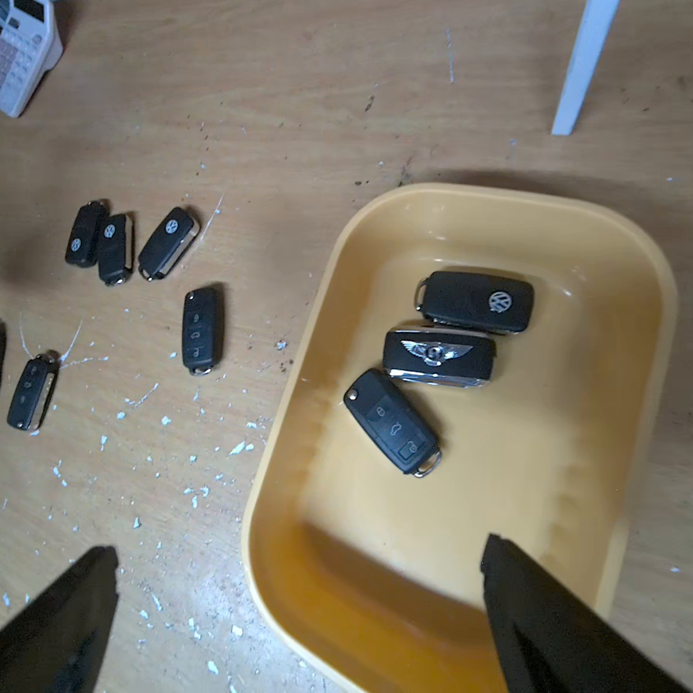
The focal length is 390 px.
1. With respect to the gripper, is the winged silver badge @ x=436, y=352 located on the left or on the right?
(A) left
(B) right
B
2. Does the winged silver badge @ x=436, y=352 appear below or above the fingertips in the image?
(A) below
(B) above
B
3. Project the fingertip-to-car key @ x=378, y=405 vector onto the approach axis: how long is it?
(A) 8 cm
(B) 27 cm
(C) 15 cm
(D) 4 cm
C
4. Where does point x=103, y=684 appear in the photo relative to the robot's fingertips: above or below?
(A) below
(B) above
A
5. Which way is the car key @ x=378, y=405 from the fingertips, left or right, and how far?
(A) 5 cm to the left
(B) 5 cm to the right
B
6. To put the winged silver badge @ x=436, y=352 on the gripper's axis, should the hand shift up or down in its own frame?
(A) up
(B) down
B
